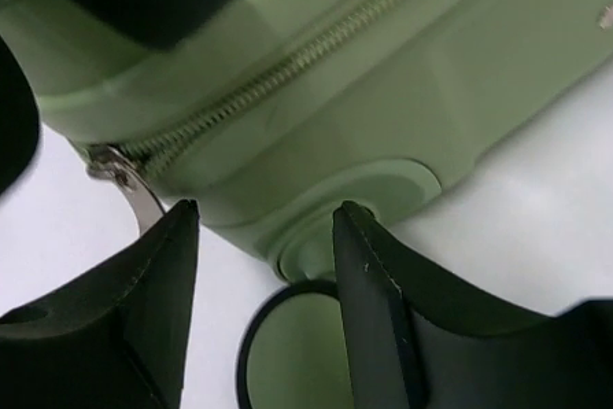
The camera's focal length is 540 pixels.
How far should the hand move laterally to line up with the zipper at [151, 154] in inches? 1 in left
